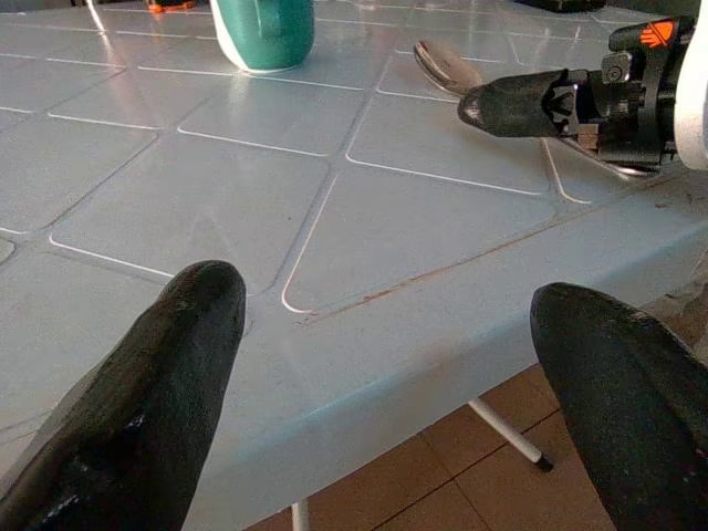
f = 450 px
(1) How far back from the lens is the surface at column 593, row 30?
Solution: 46.6cm.
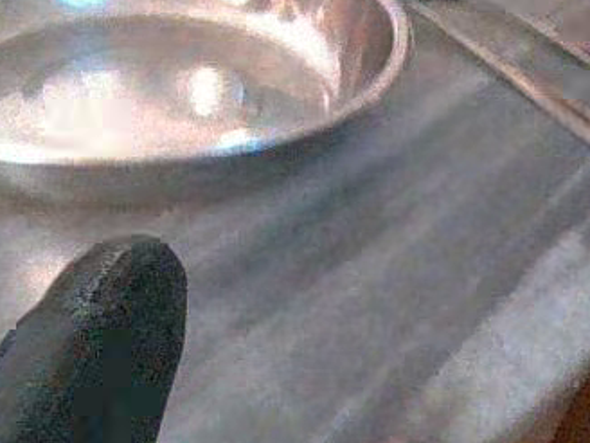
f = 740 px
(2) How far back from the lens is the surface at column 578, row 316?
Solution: 17.4cm.
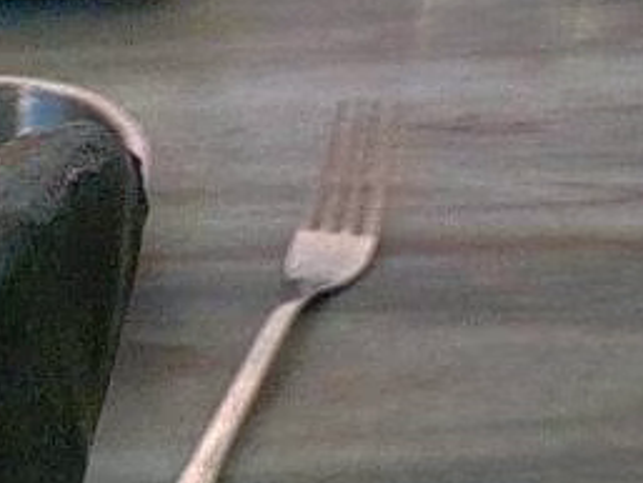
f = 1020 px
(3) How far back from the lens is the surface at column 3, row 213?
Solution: 7.8cm.
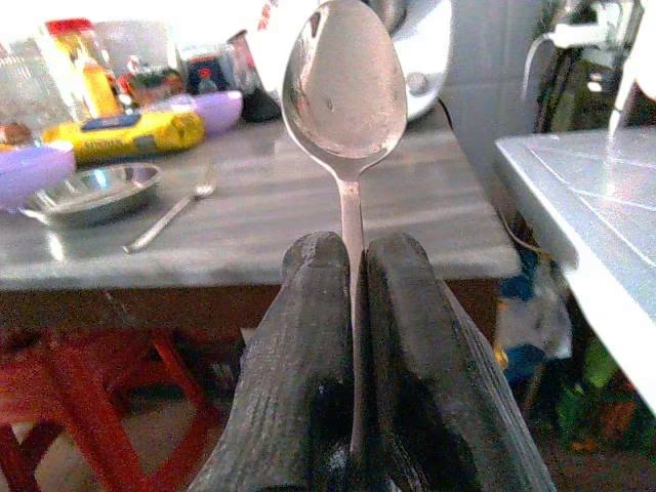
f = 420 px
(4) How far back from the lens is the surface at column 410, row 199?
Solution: 41.7cm.
